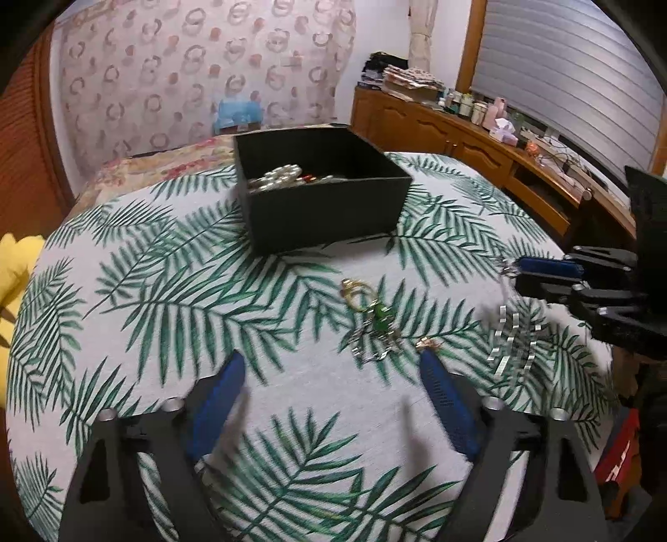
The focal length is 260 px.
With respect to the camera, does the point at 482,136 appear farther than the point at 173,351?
Yes

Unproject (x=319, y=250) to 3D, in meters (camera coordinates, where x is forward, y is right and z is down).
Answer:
(0.199, -0.011, -0.026)

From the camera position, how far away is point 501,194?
0.333 metres

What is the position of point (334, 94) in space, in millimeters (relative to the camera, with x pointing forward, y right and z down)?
(1703, 11, -1574)

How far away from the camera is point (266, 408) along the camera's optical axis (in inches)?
4.73

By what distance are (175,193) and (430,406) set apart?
310mm

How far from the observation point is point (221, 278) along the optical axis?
171mm

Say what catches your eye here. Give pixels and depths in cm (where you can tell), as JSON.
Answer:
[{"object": "gold ring", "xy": [354, 292]}, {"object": "wooden cabinet", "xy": [462, 145], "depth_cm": 113.0}, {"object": "black box", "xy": [321, 209], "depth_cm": 17.4}, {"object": "yellow cushion", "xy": [13, 267]}]

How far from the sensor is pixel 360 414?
0.407 ft

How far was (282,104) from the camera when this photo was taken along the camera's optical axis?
1.629m

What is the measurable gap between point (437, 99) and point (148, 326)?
2.000m

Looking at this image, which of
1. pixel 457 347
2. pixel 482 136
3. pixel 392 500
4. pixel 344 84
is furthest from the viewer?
pixel 344 84

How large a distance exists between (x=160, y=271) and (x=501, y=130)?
148.8 centimetres

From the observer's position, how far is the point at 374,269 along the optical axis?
193 millimetres

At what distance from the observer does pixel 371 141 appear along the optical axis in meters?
1.842

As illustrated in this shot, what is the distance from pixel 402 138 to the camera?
1517 mm

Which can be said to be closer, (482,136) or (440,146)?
(482,136)

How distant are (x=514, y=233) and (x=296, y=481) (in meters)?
0.343
